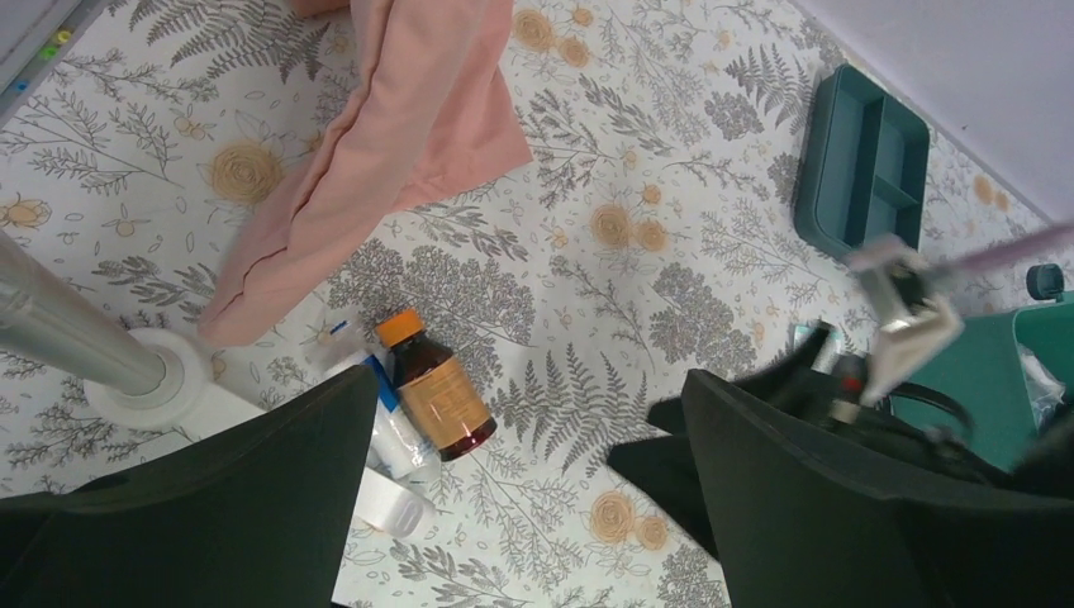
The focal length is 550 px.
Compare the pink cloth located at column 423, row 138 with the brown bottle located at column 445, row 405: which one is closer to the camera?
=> The pink cloth.
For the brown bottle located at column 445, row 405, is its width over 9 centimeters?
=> No.
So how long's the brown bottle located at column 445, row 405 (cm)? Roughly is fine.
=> 10 centimeters.
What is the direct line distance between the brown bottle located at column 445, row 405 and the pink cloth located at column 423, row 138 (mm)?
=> 180 millimeters.
